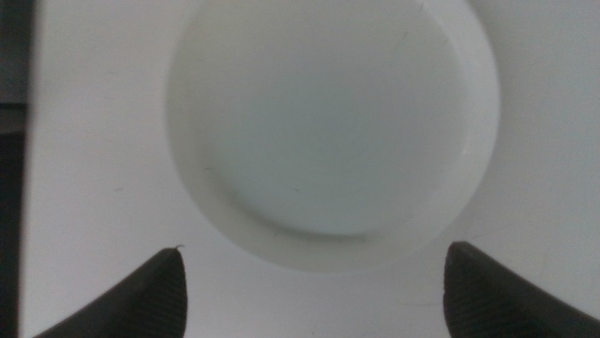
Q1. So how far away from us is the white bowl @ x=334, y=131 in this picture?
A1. 25.1 cm

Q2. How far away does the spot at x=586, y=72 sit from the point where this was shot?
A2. 26.2 cm

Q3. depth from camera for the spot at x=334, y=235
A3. 25.9 cm

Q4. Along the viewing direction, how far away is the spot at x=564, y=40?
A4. 25.9 cm

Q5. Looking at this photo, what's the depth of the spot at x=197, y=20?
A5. 23.9 cm

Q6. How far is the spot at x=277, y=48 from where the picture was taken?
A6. 24.3 cm

